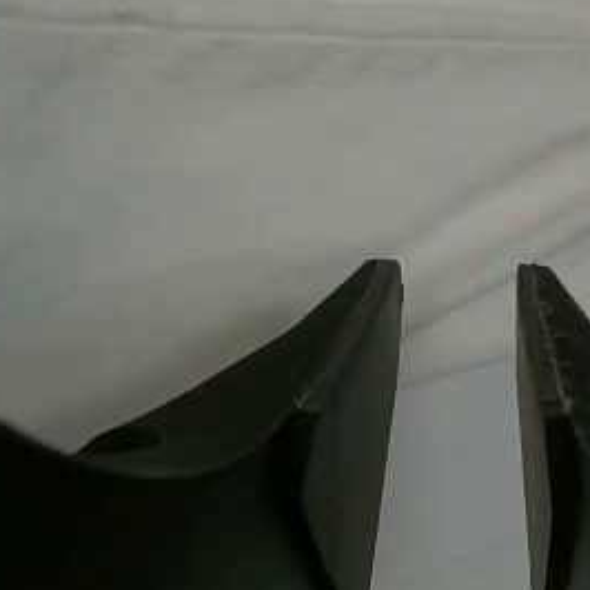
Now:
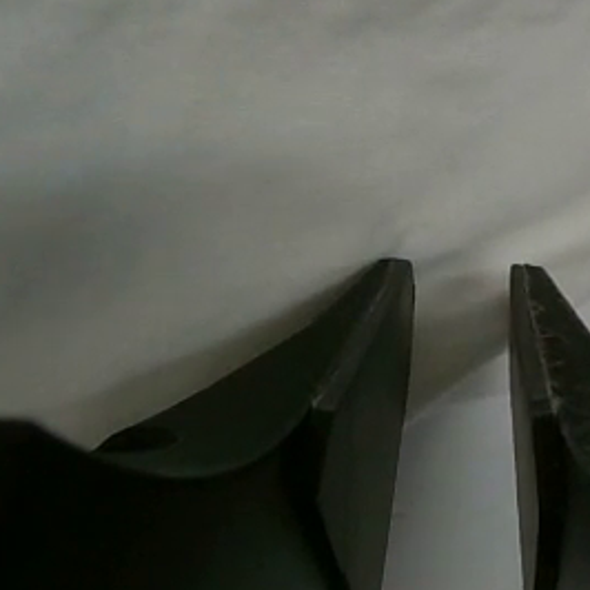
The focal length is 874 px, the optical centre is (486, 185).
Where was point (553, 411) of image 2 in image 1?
on the gripper
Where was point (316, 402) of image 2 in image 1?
on the gripper
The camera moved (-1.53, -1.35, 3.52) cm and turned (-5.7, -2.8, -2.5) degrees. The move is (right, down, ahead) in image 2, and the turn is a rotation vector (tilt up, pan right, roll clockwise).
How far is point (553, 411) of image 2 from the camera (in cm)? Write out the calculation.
Match in image 1: it moves with the camera, so can't triangulate
Depth by eye ≈ 8.4 cm
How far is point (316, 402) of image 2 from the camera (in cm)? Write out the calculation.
Match in image 1: it moves with the camera, so can't triangulate
Depth by eye ≈ 8.7 cm
